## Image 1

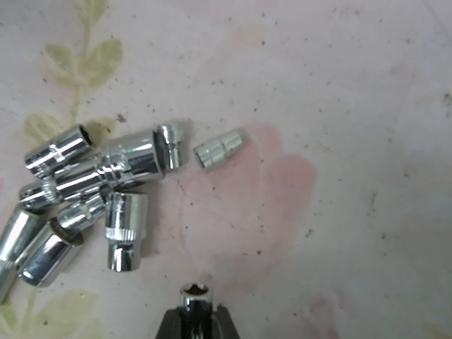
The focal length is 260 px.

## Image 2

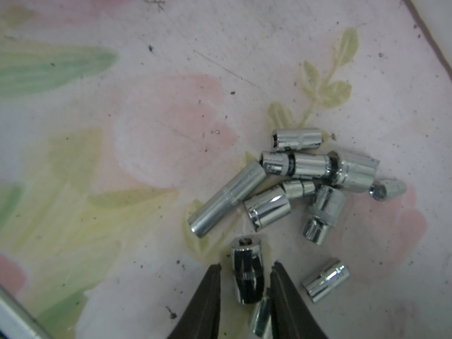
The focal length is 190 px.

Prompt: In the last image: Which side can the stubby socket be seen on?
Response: Right

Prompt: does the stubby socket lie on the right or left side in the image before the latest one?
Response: Left

